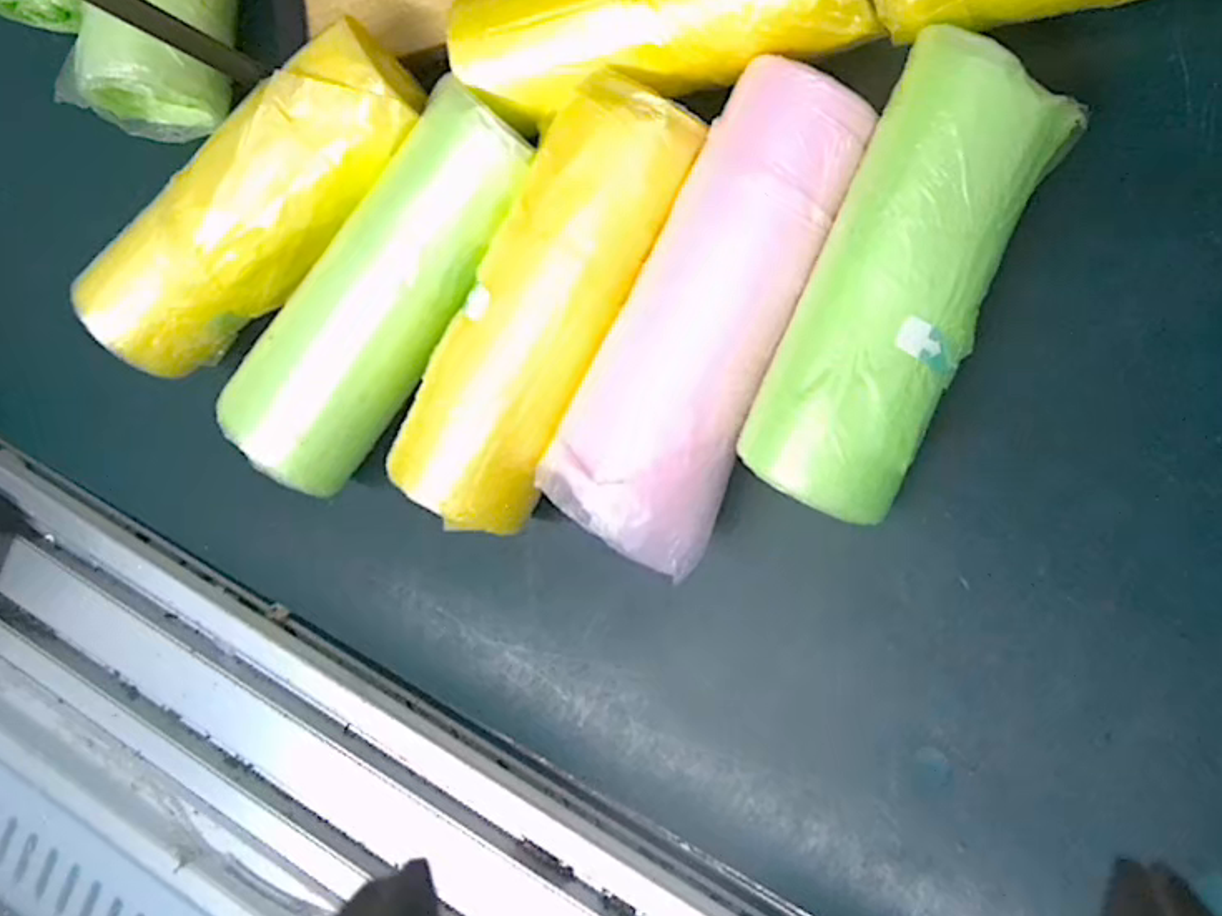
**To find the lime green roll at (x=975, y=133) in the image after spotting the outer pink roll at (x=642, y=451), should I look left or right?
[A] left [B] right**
[B]

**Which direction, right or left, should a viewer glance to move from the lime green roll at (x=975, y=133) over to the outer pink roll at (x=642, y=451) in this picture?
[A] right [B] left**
[B]

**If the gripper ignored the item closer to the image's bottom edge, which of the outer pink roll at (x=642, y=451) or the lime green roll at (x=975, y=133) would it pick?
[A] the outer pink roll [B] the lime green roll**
[B]

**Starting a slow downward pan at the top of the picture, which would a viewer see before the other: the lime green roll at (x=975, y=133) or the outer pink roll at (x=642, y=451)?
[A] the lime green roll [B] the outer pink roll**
[A]

